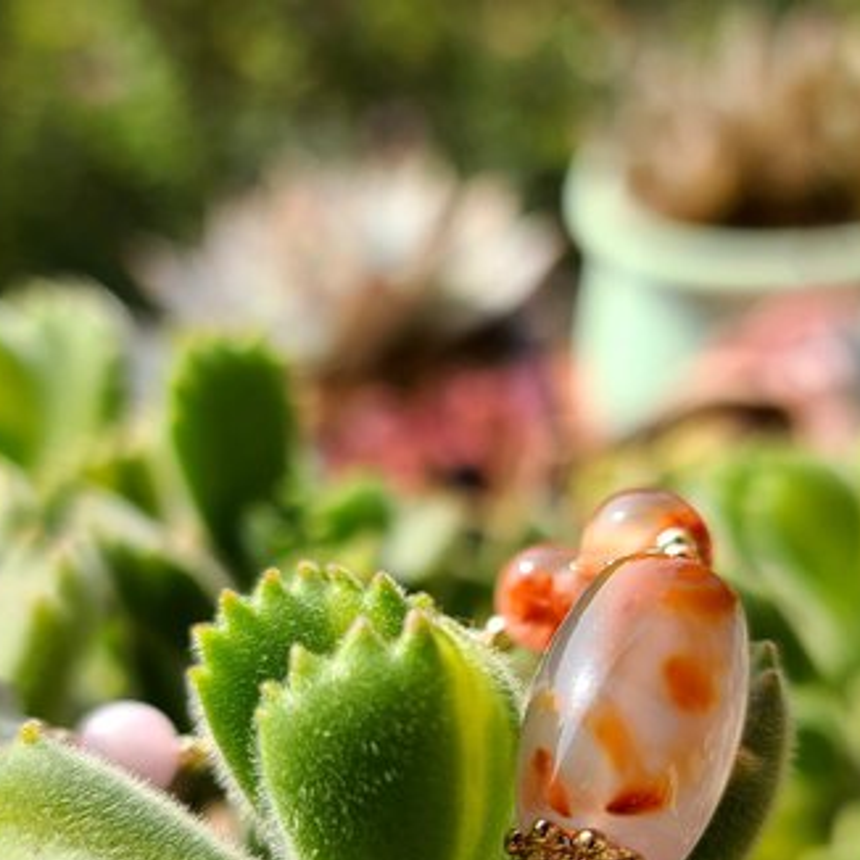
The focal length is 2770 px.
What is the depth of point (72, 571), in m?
0.182
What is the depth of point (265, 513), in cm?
20.5
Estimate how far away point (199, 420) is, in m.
0.203
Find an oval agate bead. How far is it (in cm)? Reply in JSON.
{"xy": [639, 710], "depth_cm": 14.7}
